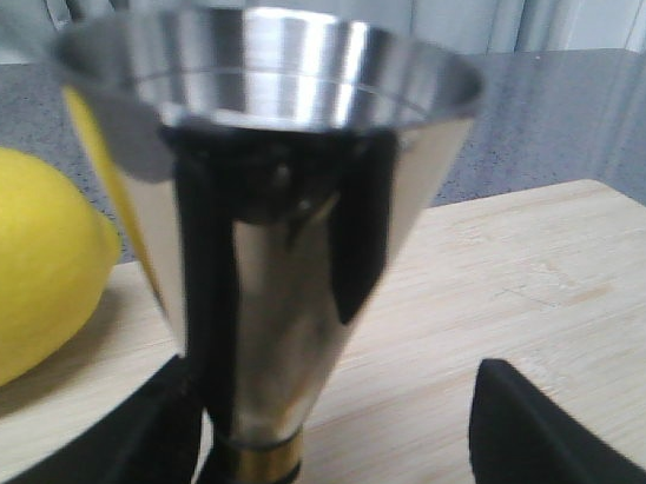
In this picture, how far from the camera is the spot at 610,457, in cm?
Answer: About 7.9 cm.
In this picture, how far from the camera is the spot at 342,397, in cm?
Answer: About 18.1 cm.
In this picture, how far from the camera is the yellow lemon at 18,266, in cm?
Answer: About 14.4 cm.
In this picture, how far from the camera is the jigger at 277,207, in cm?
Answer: About 5.2 cm.
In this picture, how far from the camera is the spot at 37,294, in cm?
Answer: About 14.8 cm.
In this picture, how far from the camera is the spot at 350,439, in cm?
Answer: About 16.7 cm.
